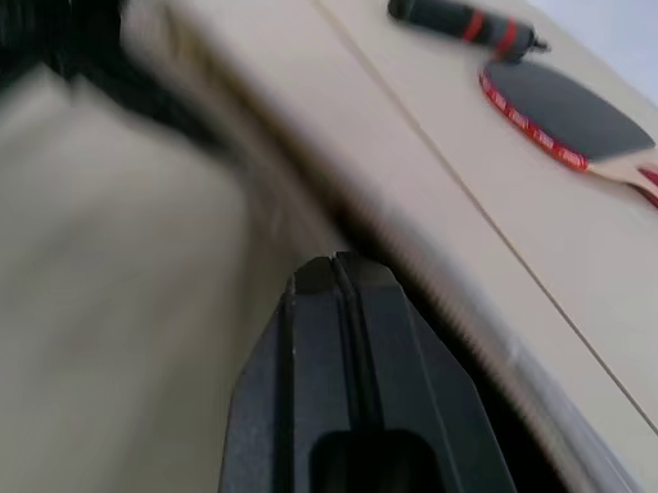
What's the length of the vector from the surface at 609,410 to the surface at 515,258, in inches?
about 3.5 in

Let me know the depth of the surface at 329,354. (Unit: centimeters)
about 6.5 cm

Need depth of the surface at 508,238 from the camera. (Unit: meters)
about 0.295 m

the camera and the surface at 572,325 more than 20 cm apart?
yes

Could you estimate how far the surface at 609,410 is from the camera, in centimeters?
about 22.8 cm

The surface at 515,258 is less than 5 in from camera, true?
no

